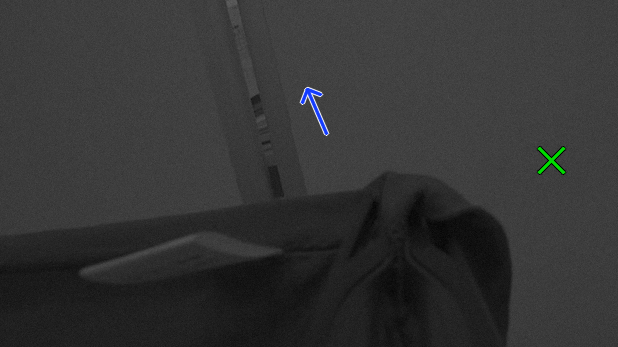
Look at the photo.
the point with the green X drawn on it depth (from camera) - 44.9 centimeters
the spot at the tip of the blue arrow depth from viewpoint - 52.9 centimeters
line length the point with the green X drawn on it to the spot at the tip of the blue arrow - 29.2 centimeters
